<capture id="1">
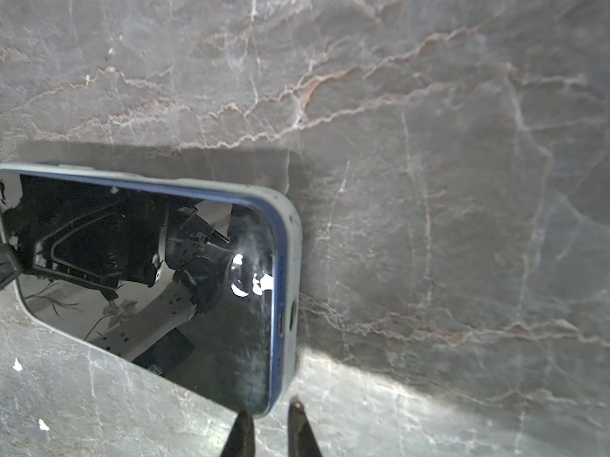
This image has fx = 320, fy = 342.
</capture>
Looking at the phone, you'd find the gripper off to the right in this shot.
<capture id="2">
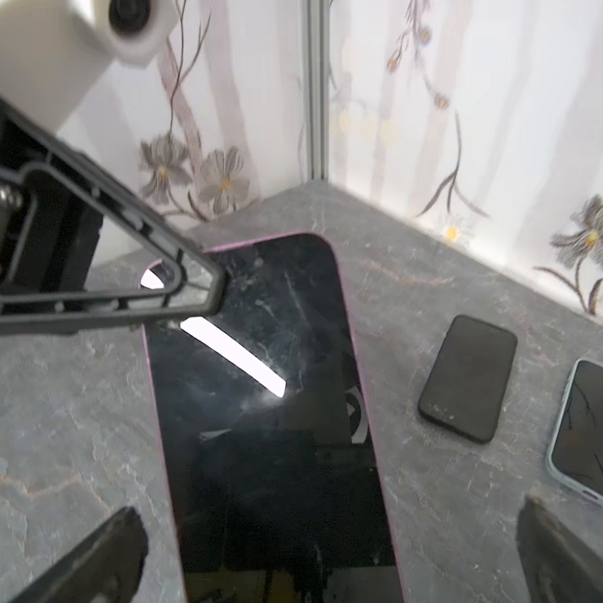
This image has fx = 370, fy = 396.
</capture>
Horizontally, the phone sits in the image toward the right.
